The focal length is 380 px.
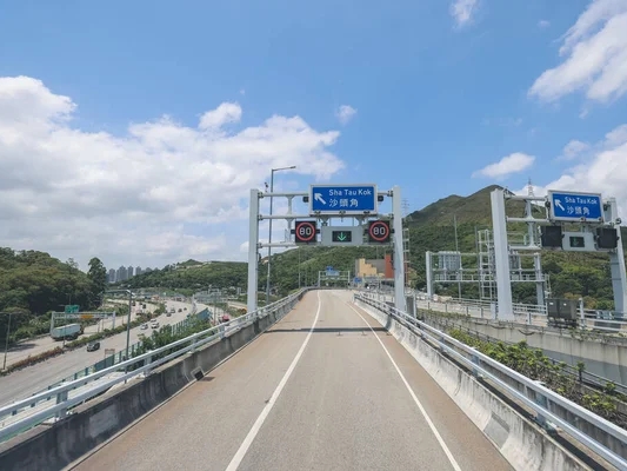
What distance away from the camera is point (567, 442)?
4.91 meters

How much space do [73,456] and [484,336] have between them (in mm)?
24795

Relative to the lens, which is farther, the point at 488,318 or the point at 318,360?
the point at 488,318

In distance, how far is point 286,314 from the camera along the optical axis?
114 ft

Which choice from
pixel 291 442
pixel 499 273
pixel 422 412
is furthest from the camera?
pixel 499 273

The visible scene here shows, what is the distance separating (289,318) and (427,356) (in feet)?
67.1

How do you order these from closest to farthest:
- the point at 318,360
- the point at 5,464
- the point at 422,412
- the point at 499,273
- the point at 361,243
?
the point at 5,464
the point at 422,412
the point at 318,360
the point at 361,243
the point at 499,273

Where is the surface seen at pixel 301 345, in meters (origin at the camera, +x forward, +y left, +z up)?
(17.01, 0.51, -4.87)

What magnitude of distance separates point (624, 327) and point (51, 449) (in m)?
25.5

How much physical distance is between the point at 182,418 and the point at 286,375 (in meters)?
4.11

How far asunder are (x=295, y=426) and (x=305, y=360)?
21.5 feet

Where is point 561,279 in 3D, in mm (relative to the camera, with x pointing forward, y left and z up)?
(63777, -41671, -7439)

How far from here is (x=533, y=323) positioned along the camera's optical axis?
24.1m

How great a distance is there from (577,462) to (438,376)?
6.43m

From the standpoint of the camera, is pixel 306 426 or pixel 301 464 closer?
pixel 301 464

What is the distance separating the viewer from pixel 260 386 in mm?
9733

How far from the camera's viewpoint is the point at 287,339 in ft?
62.6

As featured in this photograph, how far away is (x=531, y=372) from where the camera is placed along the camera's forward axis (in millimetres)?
7982

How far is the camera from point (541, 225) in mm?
26431

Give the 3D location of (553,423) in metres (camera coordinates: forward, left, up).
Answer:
(5.29, -3.34, -2.61)

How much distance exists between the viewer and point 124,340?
77.5 m

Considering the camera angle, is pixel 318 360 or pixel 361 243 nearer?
pixel 318 360

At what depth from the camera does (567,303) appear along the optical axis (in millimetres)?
21098
